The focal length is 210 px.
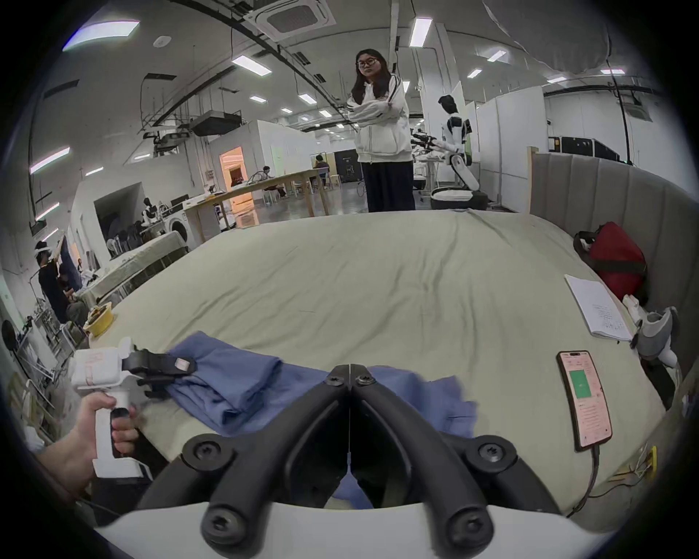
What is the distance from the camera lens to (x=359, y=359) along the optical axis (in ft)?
0.927

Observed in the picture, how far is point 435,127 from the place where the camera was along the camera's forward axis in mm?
3840

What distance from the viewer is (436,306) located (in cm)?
35.4

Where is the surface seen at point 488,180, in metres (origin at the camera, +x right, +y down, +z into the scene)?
(2.378, -1.715, 2.772)

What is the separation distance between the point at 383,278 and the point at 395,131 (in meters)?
1.102

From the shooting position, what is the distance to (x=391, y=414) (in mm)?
66

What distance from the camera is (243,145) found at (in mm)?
5459

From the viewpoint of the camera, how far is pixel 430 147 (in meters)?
2.008

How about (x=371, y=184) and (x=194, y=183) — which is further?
(x=194, y=183)

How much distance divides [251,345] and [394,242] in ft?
1.648

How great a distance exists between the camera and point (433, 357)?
0.265 m

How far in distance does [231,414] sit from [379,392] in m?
0.217

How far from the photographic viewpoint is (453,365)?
246mm

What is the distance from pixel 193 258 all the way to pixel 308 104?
7399 mm

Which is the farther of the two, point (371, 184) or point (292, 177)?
point (292, 177)

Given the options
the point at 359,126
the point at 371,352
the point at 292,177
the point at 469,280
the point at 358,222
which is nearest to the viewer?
the point at 371,352

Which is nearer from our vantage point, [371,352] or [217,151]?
[371,352]

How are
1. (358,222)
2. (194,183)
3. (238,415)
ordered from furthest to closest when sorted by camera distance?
(194,183)
(358,222)
(238,415)

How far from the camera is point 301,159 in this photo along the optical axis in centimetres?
650.2

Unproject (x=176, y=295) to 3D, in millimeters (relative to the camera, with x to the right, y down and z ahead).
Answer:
(-598, 53, 549)

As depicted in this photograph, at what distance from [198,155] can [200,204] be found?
242.11 inches

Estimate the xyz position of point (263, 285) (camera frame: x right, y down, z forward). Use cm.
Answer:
(-22.6, 1.3, 51.0)

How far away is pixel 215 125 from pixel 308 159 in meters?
3.561
